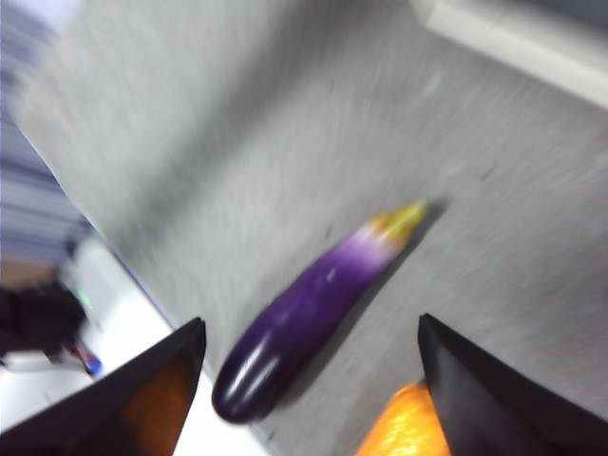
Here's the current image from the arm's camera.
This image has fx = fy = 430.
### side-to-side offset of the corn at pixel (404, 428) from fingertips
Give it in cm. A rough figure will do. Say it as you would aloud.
five centimetres right

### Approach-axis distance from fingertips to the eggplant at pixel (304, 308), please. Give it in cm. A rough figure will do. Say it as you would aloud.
fifteen centimetres

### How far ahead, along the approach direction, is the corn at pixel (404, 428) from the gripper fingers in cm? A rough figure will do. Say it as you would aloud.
seven centimetres

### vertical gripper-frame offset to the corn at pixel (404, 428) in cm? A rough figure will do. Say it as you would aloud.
twelve centimetres down

